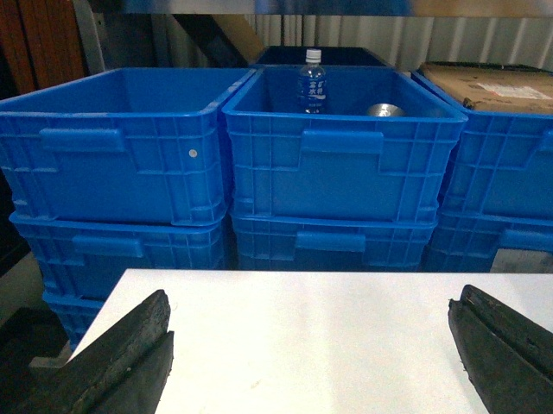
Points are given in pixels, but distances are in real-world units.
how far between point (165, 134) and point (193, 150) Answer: About 37 mm
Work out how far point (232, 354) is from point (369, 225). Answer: About 260 mm
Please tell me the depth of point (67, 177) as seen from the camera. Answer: About 464 mm
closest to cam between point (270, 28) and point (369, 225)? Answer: Point (369, 225)
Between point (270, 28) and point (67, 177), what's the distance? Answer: About 1521 mm
